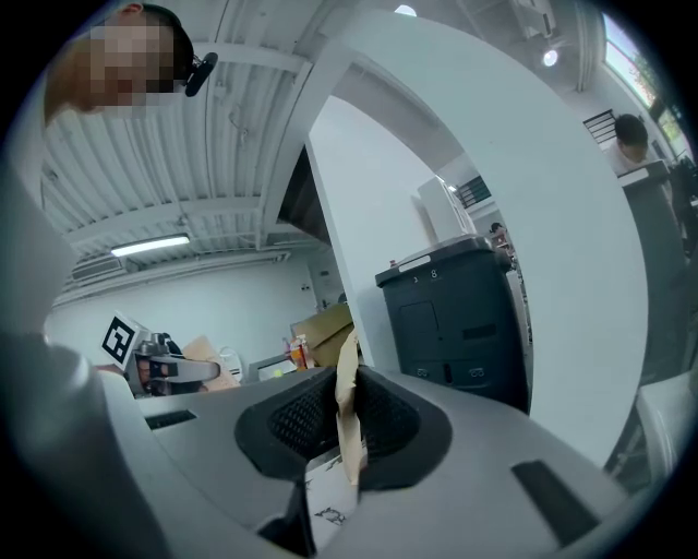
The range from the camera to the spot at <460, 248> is 18.7 in.
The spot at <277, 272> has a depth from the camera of 141.6 in.
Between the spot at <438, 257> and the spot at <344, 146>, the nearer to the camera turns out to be the spot at <438, 257>.
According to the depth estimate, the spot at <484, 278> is 18.8 in from the camera.
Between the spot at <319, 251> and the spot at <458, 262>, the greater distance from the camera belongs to the spot at <319, 251>.
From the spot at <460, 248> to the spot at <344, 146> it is 62.3 in.
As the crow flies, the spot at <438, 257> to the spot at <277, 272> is 144.1 in.
